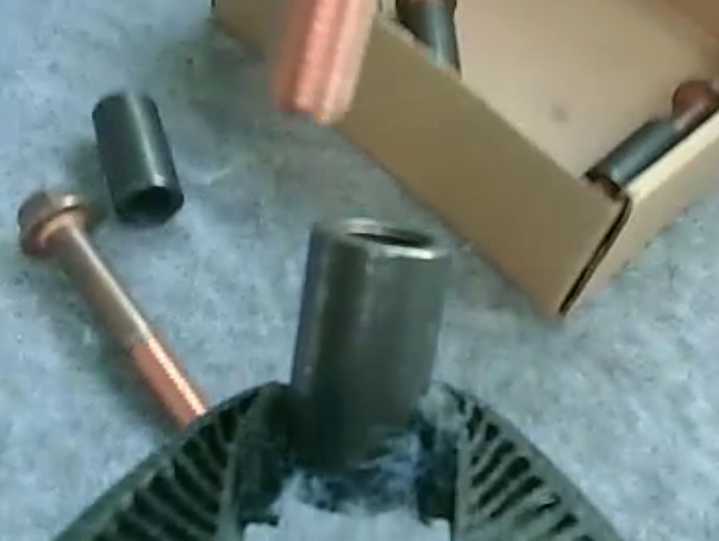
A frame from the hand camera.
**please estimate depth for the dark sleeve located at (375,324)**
10.2 cm

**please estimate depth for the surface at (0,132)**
24.5 cm

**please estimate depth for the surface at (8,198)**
23.4 cm

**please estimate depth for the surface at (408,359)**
10.4 cm

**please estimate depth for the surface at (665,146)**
26.1 cm

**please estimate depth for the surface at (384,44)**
22.8 cm

